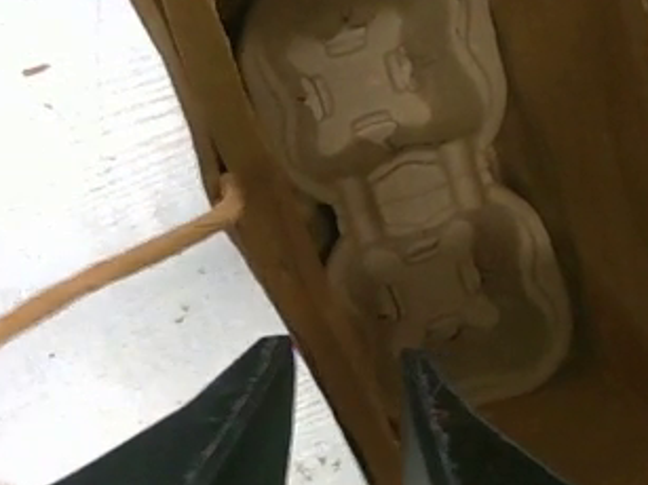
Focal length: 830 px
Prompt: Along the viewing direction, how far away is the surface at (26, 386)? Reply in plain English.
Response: That's 40 cm.

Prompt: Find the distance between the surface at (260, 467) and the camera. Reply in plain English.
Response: Maybe 11 cm.

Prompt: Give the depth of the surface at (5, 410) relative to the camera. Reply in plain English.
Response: Looks like 40 cm.

